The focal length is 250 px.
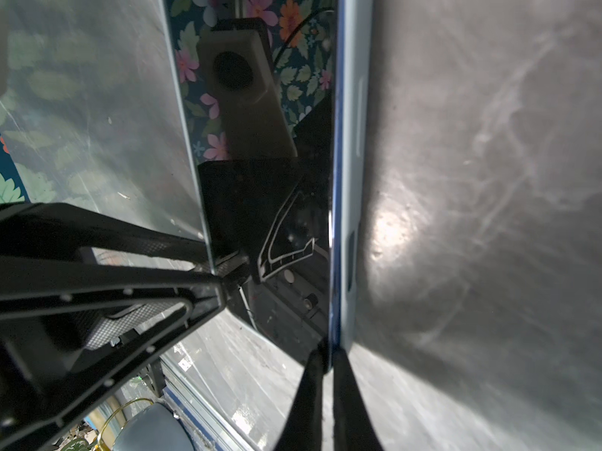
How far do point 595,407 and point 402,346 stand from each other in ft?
0.159

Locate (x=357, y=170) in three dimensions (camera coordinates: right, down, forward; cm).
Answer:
(1.7, -1.5, 7.1)

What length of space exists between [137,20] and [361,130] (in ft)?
0.380

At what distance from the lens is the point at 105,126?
0.175m

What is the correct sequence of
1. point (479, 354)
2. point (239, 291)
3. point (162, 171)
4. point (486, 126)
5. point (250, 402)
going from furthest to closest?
point (250, 402)
point (162, 171)
point (239, 291)
point (479, 354)
point (486, 126)

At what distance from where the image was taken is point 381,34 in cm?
5.8

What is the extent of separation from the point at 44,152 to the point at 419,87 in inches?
14.73

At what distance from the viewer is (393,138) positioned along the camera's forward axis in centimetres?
6.5

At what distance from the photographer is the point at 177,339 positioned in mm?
113

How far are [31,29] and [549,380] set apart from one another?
32.7 centimetres

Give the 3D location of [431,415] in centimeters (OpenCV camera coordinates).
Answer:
(4.9, 6.7, 9.2)

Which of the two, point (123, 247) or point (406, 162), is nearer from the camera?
point (406, 162)

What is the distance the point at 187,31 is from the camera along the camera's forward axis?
89 mm

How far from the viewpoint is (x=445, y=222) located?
6.4cm

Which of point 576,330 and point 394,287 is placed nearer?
point 576,330

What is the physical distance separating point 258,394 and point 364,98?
187 mm

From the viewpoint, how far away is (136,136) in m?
0.154

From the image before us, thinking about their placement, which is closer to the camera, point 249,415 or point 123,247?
point 123,247

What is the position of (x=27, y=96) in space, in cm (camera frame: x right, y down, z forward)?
(-24.8, -11.1, 25.4)

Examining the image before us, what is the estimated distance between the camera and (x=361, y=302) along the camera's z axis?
0.093 metres

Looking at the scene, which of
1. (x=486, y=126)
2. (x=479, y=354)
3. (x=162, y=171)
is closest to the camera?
(x=486, y=126)

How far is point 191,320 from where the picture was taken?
0.383 ft
